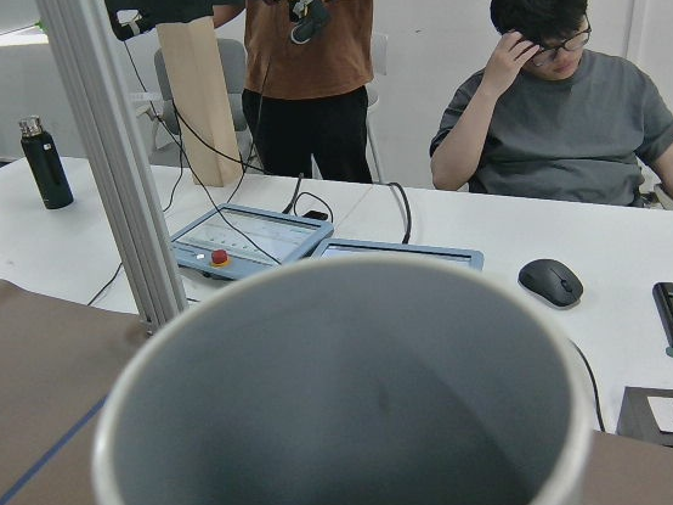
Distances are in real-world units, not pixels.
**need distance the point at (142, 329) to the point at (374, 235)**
Estimated: 51.4 centimetres.

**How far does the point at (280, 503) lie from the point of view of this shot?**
Maybe 20.6 centimetres.

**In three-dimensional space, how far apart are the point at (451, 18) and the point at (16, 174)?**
Around 168.1 centimetres.

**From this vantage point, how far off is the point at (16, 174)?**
165.6 centimetres from the camera.

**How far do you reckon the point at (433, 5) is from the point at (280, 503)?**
About 232.5 centimetres, straight-line.

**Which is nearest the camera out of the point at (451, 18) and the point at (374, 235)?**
The point at (374, 235) is closer.

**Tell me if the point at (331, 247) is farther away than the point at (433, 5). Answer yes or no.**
No.

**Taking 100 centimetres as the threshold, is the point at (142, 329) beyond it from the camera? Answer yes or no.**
No.

